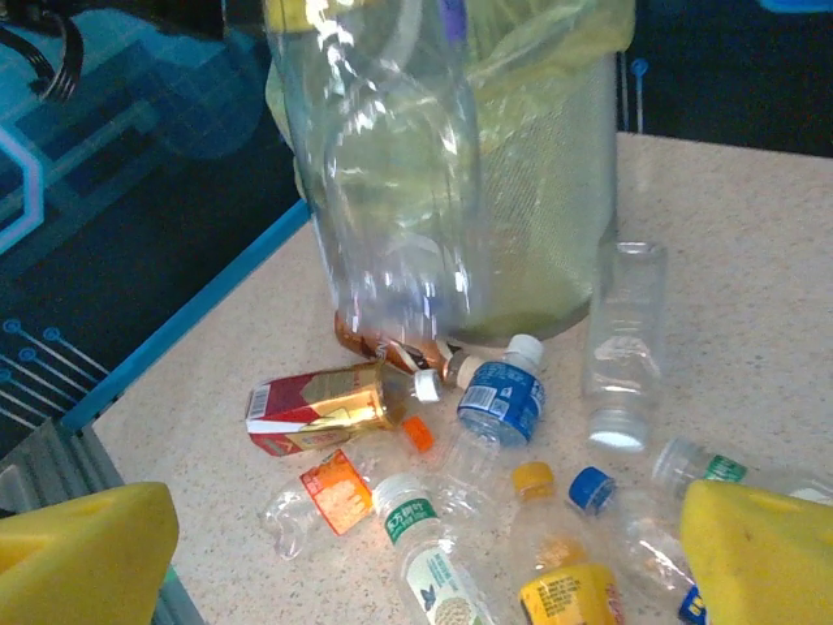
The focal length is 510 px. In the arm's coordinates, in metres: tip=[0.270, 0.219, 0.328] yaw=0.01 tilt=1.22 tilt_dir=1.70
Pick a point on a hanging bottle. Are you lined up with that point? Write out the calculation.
Hanging bottle: at (378, 169)
Going straight down, the gripper lands: below the image
Error right in the image ≈ -0.051 m
Error up in the image ≈ 0.247 m
Image right, in the arm's axes = (cos(yaw), sin(yaw)) = (cos(0.01), sin(0.01)) = (1.000, 0.010)
Image up, in the arm's axes = (-sin(yaw), cos(yaw)) = (-0.010, 1.000)
Move = error right * image right + error up * image up = -0.051 * (1.000, 0.010) + 0.247 * (-0.010, 1.000) = (-0.053, 0.246) m
Goal = tip + move = (0.270, 0.219) + (-0.053, 0.246) = (0.217, 0.465) m
Length of the move = sqrt((-0.053)^2 + 0.246^2) = 0.252 m
Lined up (within 0.02 m)? 0.252 >= 0.02, so no
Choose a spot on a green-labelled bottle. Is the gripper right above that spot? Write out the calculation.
Green-labelled bottle: at (423, 541)
Going straight down, the gripper lands: below the image
Error right in the image ≈ -0.091 m
Error up in the image ≈ 0.090 m
Image right, in the arm's axes = (cos(yaw), sin(yaw)) = (cos(0.01), sin(0.01)) = (1.000, 0.010)
Image up, in the arm's axes = (-sin(yaw), cos(yaw)) = (-0.010, 1.000)
Move = error right * image right + error up * image up = -0.091 * (1.000, 0.010) + 0.090 * (-0.010, 1.000) = (-0.092, 0.089) m
Goal = tip + move = (0.270, 0.219) + (-0.092, 0.089) = (0.178, 0.308) m
Length of the move = sqrt((-0.092)^2 + 0.089^2) = 0.128 m
Lined up (within 0.02 m)? 0.128 >= 0.02, so no
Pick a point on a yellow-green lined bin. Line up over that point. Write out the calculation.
Yellow-green lined bin: at (553, 195)
Going straight down, the gripper lands: below the image
Error right in the image ≈ 0.052 m
Error up in the image ≈ 0.273 m
Image right, in the arm's axes = (cos(yaw), sin(yaw)) = (cos(0.01), sin(0.01)) = (1.000, 0.010)
Image up, in the arm's axes = (-sin(yaw), cos(yaw)) = (-0.010, 1.000)
Move = error right * image right + error up * image up = 0.052 * (1.000, 0.010) + 0.273 * (-0.010, 1.000) = (0.049, 0.274) m
Goal = tip + move = (0.270, 0.219) + (0.049, 0.274) = (0.319, 0.493) m
Length of the move = sqrt(0.049^2 + 0.274^2) = 0.278 m
Lined up already (within 0.02 m)? 0.278 >= 0.02, so no
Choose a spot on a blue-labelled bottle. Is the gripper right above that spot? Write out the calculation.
Blue-labelled bottle: at (501, 397)
Going straight down, the gripper lands: below the image
Error right in the image ≈ -0.021 m
Error up in the image ≈ 0.185 m
Image right, in the arm's axes = (cos(yaw), sin(yaw)) = (cos(0.01), sin(0.01)) = (1.000, 0.010)
Image up, in the arm's axes = (-sin(yaw), cos(yaw)) = (-0.010, 1.000)
Move = error right * image right + error up * image up = -0.021 * (1.000, 0.010) + 0.185 * (-0.010, 1.000) = (-0.023, 0.185) m
Goal = tip + move = (0.270, 0.219) + (-0.023, 0.185) = (0.247, 0.404) m
Length of the move = sqrt((-0.023)^2 + 0.185^2) = 0.186 m
Lined up (within 0.02 m)? 0.186 >= 0.02, so no
